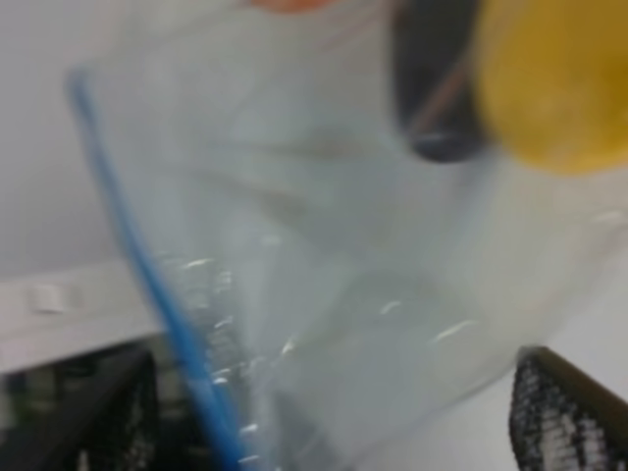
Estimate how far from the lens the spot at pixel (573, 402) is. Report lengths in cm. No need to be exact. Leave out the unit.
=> 10
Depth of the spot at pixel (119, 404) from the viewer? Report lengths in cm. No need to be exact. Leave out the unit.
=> 10
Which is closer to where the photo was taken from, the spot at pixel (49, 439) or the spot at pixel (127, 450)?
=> spot at pixel (49, 439)
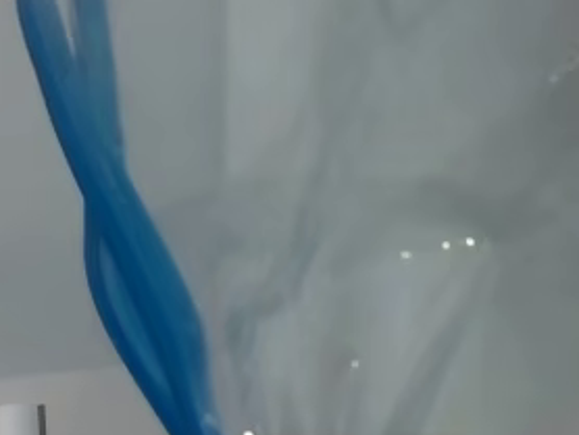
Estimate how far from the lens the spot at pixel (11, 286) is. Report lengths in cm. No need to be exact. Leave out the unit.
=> 86
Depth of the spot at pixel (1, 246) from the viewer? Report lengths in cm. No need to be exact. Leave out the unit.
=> 85
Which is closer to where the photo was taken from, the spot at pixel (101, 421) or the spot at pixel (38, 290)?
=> spot at pixel (38, 290)
